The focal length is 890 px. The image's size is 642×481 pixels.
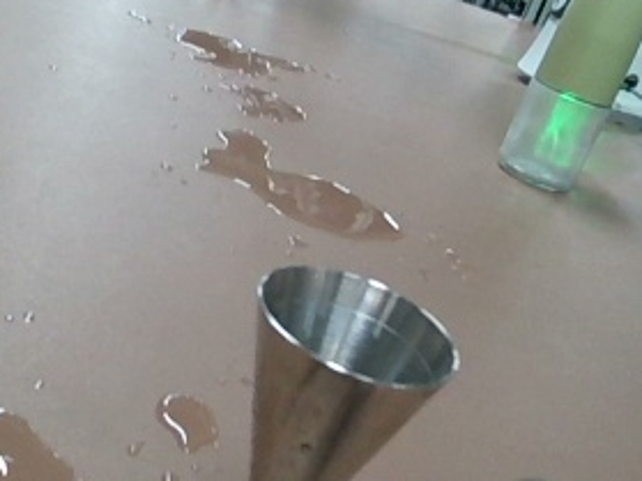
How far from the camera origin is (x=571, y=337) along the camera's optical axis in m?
0.535

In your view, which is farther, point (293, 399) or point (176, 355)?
point (176, 355)

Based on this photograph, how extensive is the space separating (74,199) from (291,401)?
31.3 centimetres

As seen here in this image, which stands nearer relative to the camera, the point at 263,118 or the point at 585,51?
the point at 263,118

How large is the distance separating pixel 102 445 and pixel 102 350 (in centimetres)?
5.9

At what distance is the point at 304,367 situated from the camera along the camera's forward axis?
0.608 feet

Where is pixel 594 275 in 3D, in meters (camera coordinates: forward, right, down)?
(0.642, 0.191, 0.024)

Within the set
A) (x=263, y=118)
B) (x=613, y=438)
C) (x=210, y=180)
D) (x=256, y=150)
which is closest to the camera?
(x=613, y=438)

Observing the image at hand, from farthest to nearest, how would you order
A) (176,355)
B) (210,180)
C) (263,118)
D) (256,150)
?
(263,118), (256,150), (210,180), (176,355)

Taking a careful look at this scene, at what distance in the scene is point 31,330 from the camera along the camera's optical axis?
13.93 inches

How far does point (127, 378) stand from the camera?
348 millimetres

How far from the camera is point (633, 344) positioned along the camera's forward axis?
554 mm

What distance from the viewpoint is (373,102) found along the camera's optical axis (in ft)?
2.876

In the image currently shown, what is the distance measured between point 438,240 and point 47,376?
33.0cm

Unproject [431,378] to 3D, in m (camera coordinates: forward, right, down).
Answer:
(0.201, 0.024, 0.031)

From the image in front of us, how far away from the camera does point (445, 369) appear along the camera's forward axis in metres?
0.201

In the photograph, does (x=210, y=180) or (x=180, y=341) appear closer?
(x=180, y=341)

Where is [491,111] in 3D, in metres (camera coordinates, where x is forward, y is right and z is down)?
(1.017, 0.189, -0.145)

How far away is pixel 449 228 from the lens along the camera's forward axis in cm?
63.0

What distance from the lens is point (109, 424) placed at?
320mm

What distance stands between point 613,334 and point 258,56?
478mm

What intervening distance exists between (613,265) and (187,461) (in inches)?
17.43

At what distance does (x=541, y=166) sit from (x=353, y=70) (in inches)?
10.39
